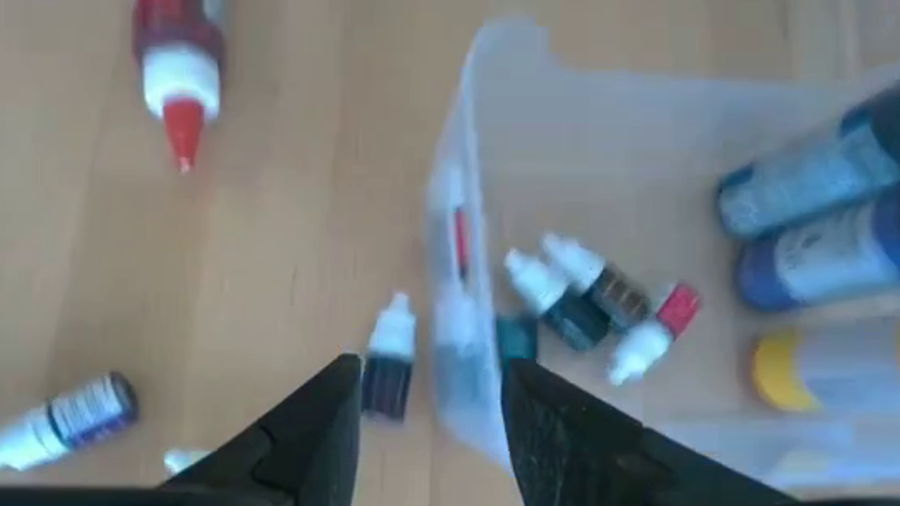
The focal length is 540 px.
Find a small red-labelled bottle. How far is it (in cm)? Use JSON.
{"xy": [180, 25], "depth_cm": 19.3}
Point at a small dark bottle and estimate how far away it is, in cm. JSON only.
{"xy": [389, 350], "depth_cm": 19.8}
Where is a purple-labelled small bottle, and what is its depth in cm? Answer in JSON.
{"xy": [836, 257], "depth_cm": 20.1}
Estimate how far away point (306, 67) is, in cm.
23.4
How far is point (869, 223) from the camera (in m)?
0.192
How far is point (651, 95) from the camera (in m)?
0.265
